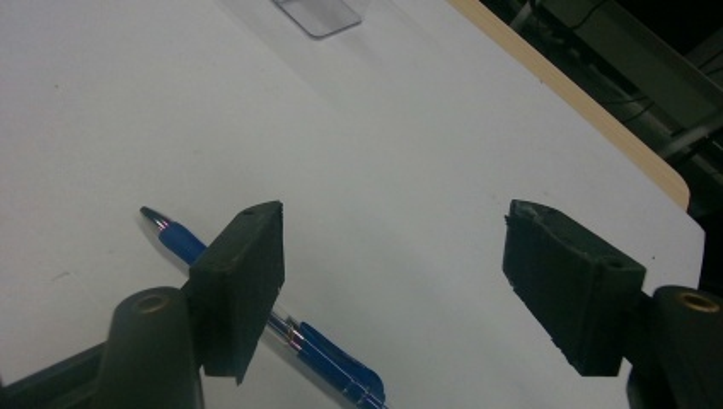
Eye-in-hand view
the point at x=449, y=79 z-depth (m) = 0.31
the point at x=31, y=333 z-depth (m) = 0.14
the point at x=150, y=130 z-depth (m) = 0.20
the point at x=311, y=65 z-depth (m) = 0.26
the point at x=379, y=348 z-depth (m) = 0.18
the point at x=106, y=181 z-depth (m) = 0.18
